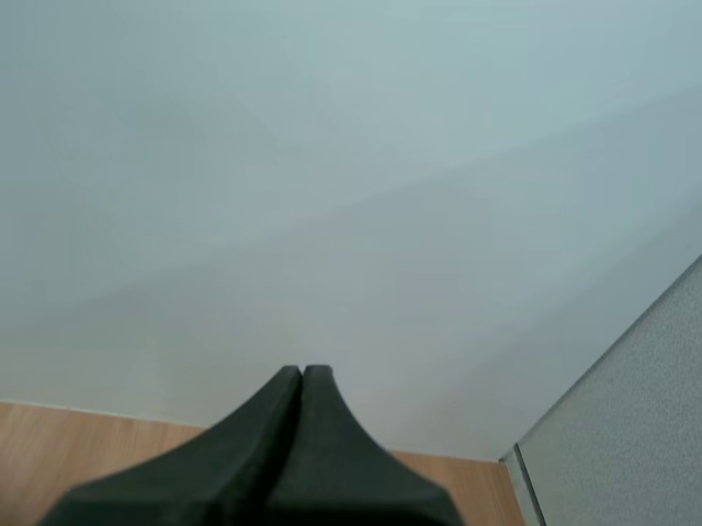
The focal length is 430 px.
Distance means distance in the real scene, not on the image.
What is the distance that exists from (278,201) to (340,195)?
0.053 m

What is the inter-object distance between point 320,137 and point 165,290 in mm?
223

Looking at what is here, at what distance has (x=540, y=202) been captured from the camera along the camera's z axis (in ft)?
1.219

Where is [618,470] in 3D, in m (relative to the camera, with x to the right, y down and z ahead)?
(0.292, 0.226, 0.465)

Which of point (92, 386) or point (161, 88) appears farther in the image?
point (92, 386)

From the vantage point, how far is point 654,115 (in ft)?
1.070

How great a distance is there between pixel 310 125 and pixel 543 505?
571 millimetres

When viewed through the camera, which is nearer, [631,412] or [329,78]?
[329,78]

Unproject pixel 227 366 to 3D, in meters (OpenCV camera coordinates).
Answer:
(-0.148, 0.116, 0.496)

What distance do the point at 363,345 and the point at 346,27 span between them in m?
0.319

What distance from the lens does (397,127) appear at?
325 millimetres

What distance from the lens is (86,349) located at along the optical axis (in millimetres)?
468

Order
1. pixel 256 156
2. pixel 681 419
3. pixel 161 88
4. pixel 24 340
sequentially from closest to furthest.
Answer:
pixel 161 88, pixel 256 156, pixel 681 419, pixel 24 340

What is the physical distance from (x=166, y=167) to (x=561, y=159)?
32.0 cm

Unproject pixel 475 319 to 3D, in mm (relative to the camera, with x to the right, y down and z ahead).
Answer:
(132, 57, 462)

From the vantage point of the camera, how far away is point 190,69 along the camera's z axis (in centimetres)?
29.3

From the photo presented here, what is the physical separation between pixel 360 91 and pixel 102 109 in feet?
0.618

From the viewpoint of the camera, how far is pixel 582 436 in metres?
0.519

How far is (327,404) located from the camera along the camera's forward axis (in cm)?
9.0

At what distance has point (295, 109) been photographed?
1.028 ft

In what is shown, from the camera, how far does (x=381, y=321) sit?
457mm

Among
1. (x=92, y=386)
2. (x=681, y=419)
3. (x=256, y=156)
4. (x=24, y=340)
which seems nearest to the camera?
(x=256, y=156)

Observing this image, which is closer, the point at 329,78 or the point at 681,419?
the point at 329,78
